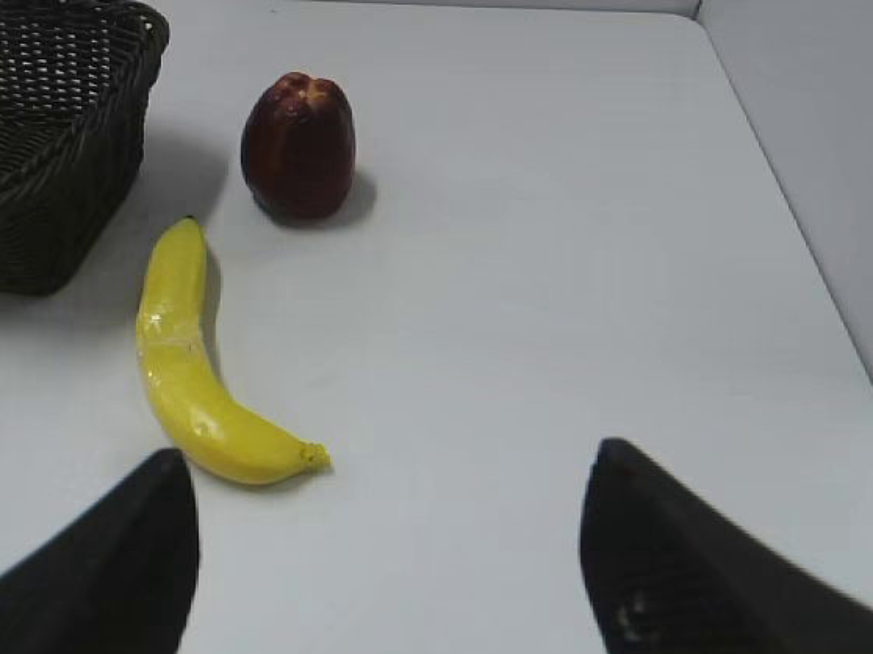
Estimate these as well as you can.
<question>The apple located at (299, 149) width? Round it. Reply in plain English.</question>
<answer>It's about 3 in across.</answer>
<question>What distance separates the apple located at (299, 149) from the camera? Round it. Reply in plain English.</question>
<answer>Roughly 18 in.</answer>
